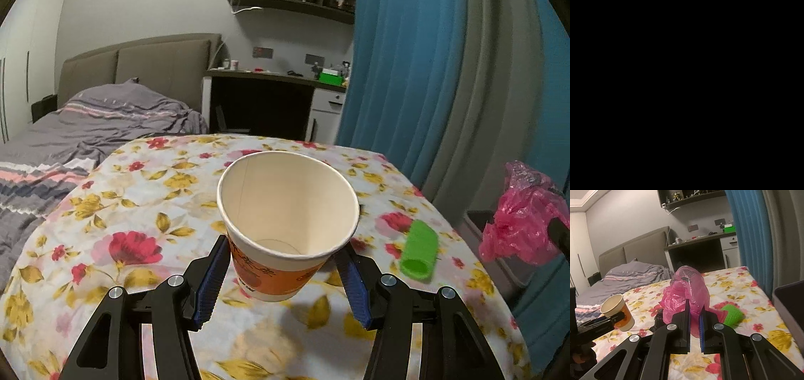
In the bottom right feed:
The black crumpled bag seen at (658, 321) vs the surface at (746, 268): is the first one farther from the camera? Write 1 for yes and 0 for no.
0

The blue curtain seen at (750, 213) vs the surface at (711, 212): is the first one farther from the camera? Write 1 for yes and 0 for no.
0

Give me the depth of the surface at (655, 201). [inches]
Around 67.4 in.

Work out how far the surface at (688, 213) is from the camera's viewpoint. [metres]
Around 1.743 m.

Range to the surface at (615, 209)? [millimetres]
Around 1870 mm.

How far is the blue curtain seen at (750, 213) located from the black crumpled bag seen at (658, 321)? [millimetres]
Around 795 mm.

